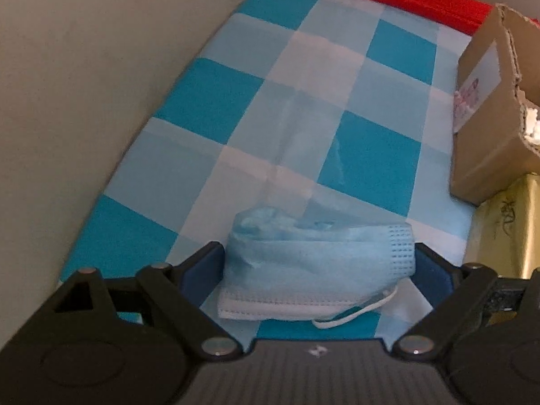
Before I go further, how long is the light blue face mask at pixel (287,269)? Use inches. ~2.8 inches
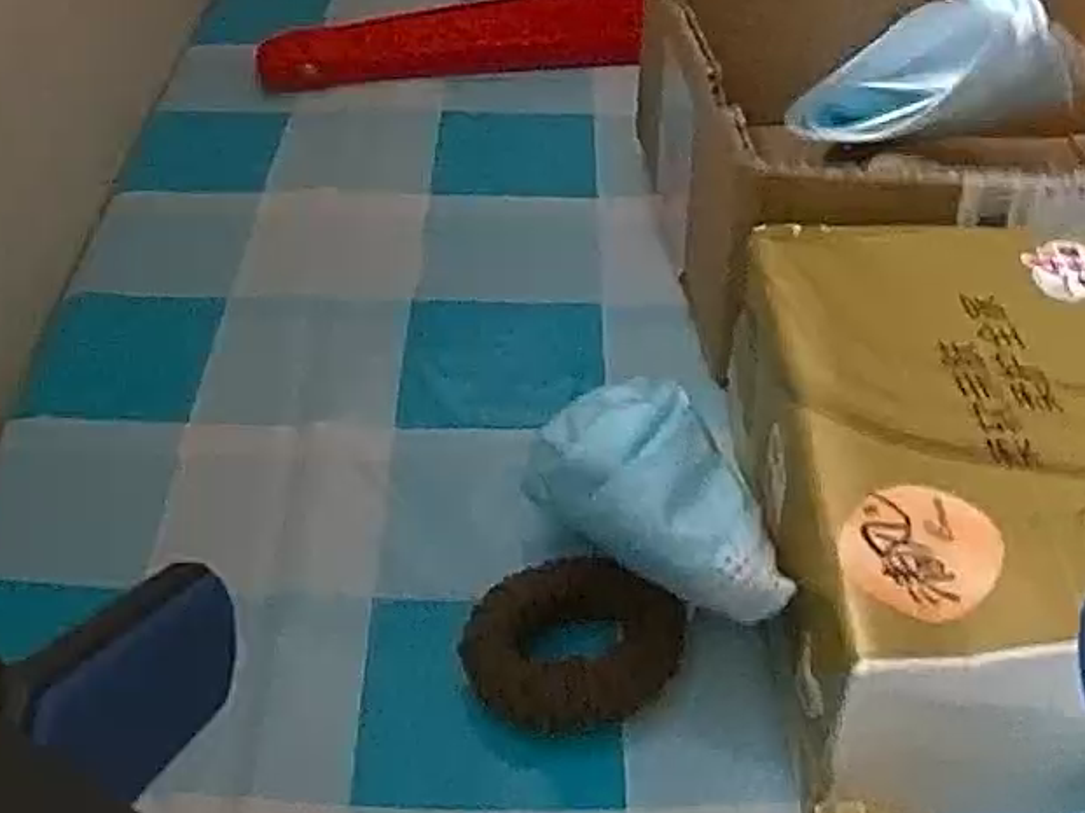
Before I go further, how long is the blue face mask at pixel (629,464)? Use inches. ~2.2 inches
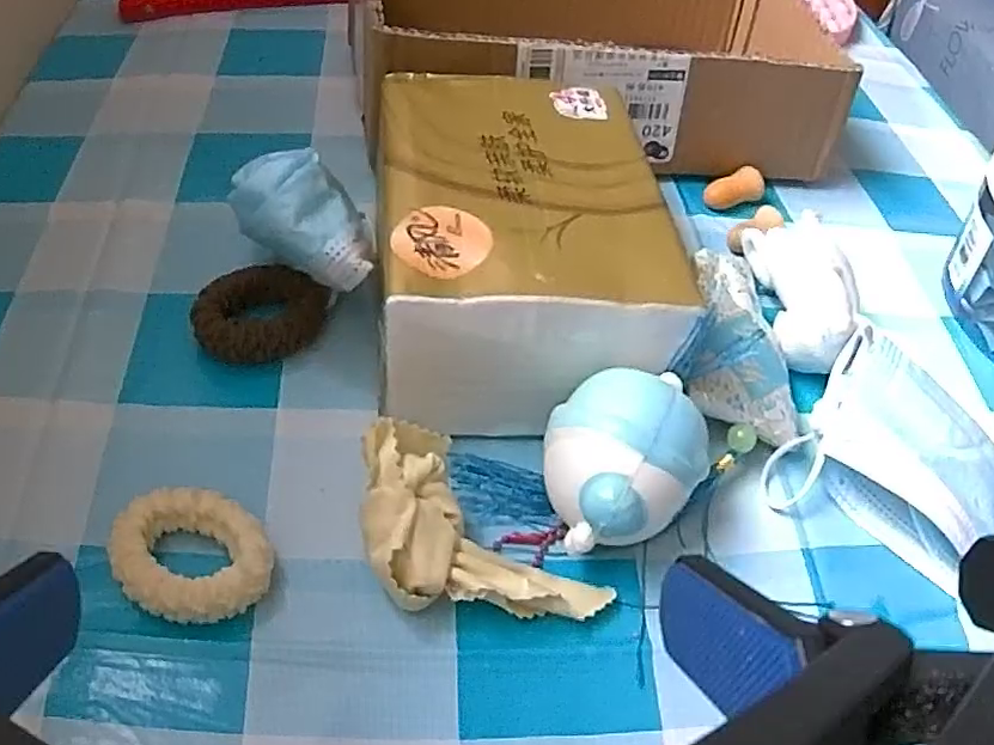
Before I go further, how long is the blue mask at pixel (285,197)? Use inches. ~2.1 inches
